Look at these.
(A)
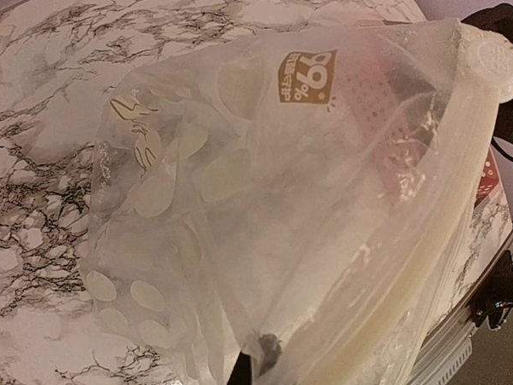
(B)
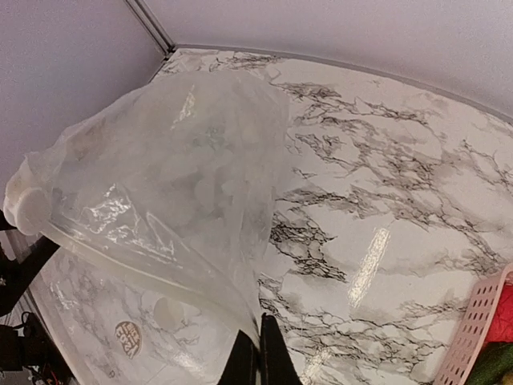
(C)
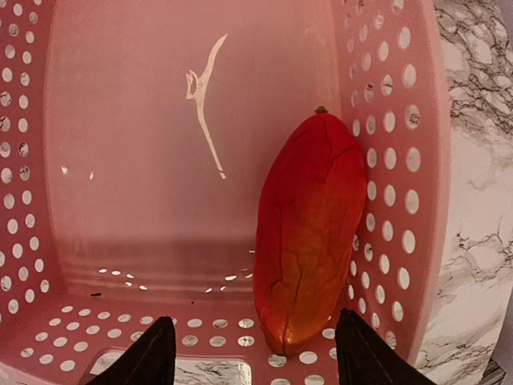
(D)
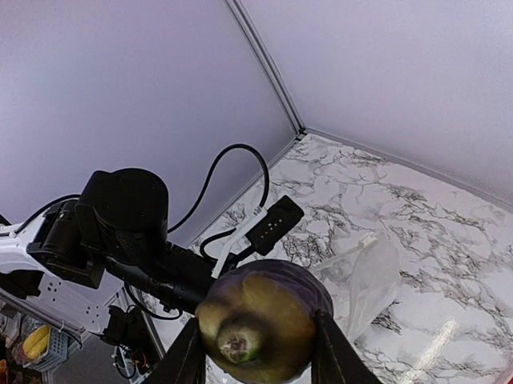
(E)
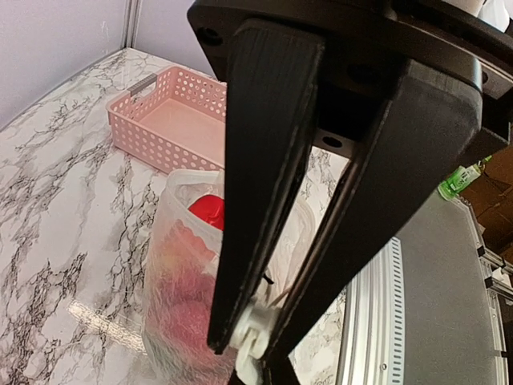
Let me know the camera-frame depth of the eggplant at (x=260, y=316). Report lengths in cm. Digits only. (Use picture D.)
8.0
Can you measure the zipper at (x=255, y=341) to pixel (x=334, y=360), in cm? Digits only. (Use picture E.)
34.7
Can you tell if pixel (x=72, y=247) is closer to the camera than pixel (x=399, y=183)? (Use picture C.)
No.
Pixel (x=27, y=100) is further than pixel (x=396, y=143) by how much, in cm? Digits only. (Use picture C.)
3.2
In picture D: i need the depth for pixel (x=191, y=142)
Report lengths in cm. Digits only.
73.7
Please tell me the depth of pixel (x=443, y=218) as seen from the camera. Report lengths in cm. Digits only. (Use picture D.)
45.3
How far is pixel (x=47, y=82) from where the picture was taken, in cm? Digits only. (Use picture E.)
44.0
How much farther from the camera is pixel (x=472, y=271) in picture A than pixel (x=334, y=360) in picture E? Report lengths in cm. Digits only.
8.3
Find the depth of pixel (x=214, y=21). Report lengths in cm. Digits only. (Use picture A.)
33.7
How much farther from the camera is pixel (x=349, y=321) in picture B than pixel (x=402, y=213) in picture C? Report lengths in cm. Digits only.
19.0
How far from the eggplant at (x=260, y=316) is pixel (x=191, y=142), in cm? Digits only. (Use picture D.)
69.7
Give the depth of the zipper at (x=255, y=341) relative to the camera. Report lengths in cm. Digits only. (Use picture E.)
6.5
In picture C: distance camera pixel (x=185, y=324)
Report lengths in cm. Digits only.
14.1
